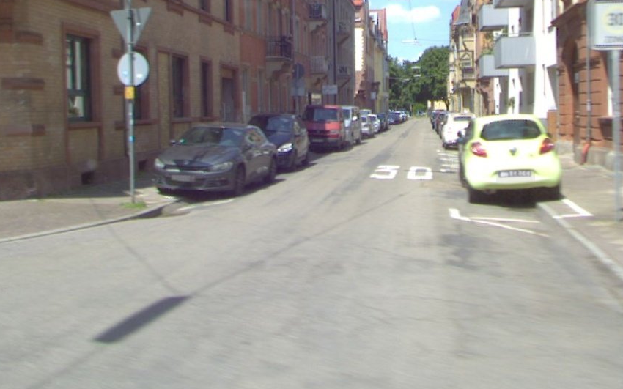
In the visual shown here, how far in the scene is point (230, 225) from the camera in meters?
10.6

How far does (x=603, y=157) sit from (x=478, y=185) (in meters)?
7.71

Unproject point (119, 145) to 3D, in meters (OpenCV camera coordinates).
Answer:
(-4.61, -1.15, 17.27)

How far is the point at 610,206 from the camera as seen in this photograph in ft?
38.0

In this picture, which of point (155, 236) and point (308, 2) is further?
point (308, 2)

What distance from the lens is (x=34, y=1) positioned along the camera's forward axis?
1342 cm

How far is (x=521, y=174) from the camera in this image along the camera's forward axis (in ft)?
40.4

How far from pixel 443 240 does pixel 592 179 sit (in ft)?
26.0

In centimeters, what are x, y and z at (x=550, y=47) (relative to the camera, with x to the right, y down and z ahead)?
(860, -508, 2555)

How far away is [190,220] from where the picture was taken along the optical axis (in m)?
11.4

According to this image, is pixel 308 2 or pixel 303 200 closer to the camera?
pixel 303 200

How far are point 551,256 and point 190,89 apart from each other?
16.4m

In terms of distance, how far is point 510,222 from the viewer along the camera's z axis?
10.8 m

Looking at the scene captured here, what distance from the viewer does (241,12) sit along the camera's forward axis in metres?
28.9

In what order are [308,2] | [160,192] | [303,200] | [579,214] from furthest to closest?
[308,2] > [160,192] > [303,200] > [579,214]

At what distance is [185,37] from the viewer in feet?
73.1

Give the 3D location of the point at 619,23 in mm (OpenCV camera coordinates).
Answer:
(4195, -2243, 9603)

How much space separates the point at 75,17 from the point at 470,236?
9920mm

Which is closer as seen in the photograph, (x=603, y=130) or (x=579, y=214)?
(x=579, y=214)

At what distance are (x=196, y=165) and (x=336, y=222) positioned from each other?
15.4 ft

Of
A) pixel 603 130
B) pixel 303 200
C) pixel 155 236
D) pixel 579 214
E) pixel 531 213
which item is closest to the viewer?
pixel 155 236

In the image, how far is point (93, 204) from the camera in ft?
42.7

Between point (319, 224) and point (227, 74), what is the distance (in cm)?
1838
